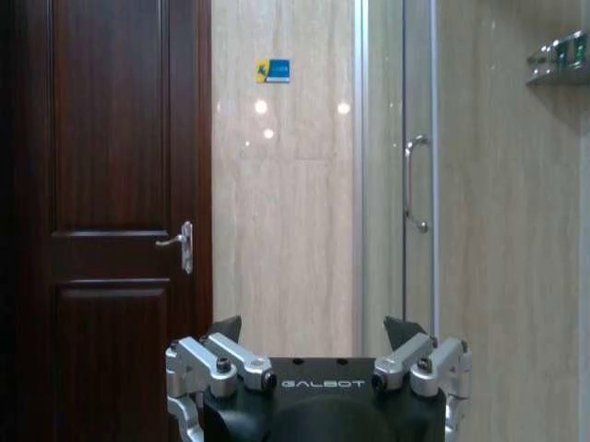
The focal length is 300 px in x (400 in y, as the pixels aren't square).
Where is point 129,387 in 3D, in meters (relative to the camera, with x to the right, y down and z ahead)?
(-0.638, 0.461, 1.125)

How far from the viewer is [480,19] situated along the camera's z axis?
1.06 m

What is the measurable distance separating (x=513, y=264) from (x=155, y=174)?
135.5 centimetres

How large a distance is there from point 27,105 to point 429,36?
4.404 feet

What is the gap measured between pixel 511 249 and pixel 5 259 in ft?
5.95

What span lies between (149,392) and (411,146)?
1124 mm

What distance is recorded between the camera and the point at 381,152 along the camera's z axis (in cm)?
105.9

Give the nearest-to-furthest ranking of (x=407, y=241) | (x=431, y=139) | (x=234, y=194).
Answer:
1. (x=431, y=139)
2. (x=407, y=241)
3. (x=234, y=194)

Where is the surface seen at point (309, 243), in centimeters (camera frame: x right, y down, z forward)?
(4.4, 4.6, 105.8)

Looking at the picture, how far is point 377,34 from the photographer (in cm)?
104.3

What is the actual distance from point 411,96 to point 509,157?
0.68 m

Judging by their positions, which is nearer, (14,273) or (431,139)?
(431,139)

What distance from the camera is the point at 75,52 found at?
1088 millimetres

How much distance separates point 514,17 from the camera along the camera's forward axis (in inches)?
42.25

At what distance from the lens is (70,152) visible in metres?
1.09

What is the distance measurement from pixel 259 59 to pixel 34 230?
3.118 feet

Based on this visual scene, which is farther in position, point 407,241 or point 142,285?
point 142,285

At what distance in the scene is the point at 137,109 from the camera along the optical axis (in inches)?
43.50

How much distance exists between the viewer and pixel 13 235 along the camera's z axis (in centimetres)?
107.2

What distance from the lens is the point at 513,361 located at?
1.09 m

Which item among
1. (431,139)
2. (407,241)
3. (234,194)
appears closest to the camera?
(431,139)

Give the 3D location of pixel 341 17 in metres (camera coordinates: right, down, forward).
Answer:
(0.160, -0.561, 1.063)

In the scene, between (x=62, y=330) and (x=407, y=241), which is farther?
(x=62, y=330)
